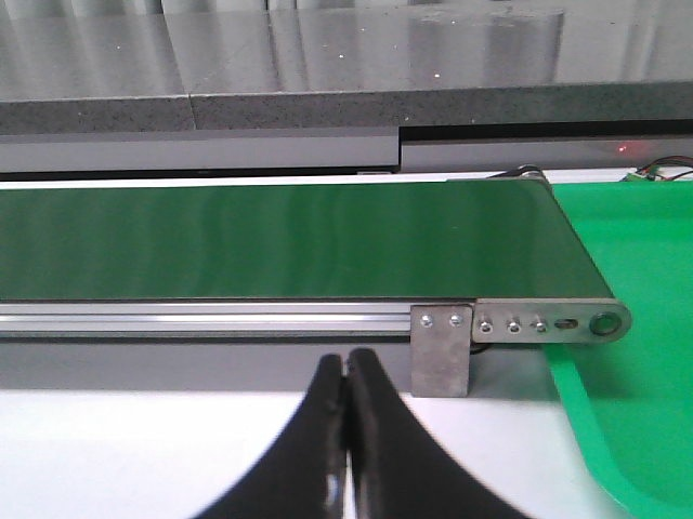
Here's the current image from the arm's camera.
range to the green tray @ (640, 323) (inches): 14.2
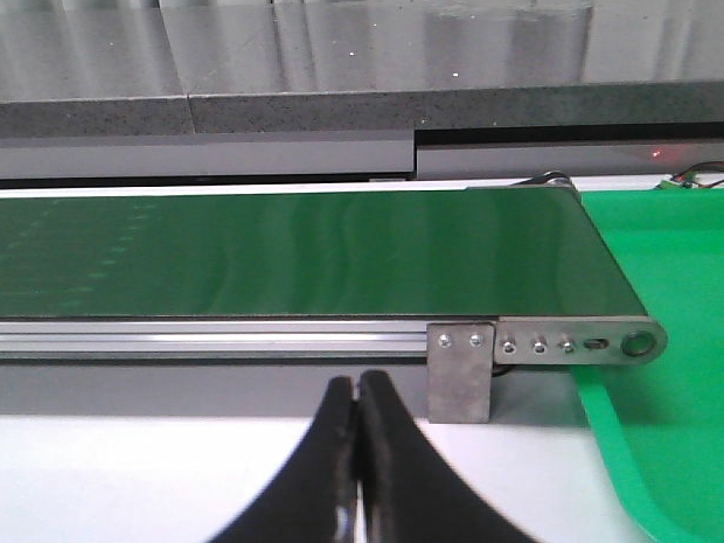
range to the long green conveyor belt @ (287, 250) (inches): 13.8
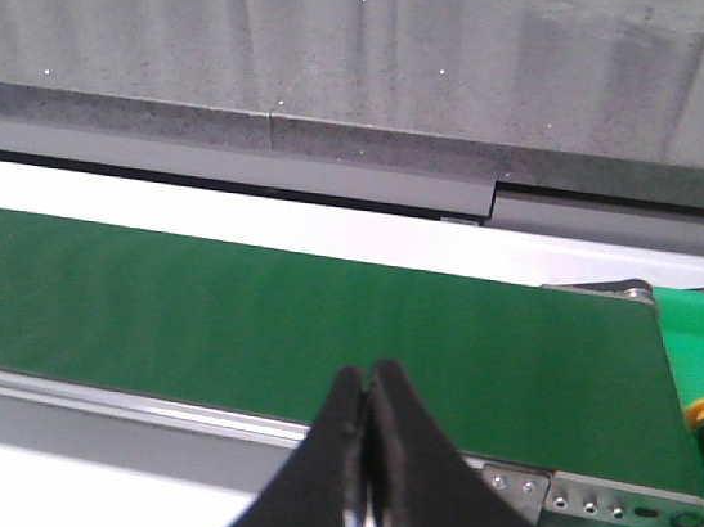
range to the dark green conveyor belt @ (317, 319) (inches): 16.1
